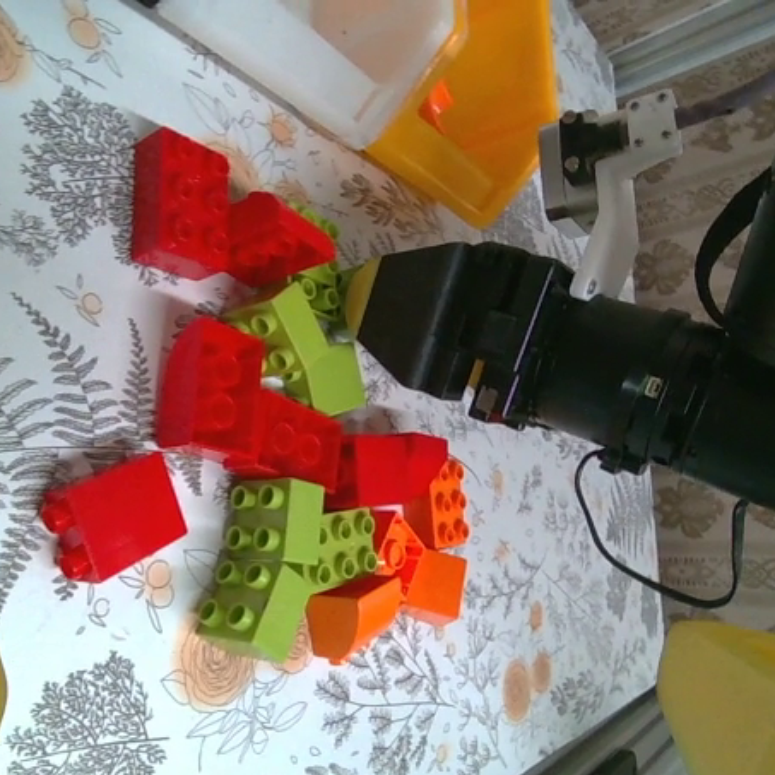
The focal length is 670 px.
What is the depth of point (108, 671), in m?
0.223
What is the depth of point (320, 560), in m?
0.277
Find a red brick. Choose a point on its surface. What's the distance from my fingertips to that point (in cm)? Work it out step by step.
Where the fingertips would meet: at (331, 655), depth ≈ 9.4 cm
Red brick: at (117, 514), depth ≈ 21.5 cm
Forward = object depth − fingertip depth = 21.5 − 9.4 = 12.1 cm
Right of the fingertips ≈ -6.7 cm
Down from the fingertips ≈ -0.1 cm
Straight-line distance = √(forward² + right² + down²) = √(12.1² + (-6.7)² + (-0.1)²) = 13.8 cm
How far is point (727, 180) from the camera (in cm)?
74.7
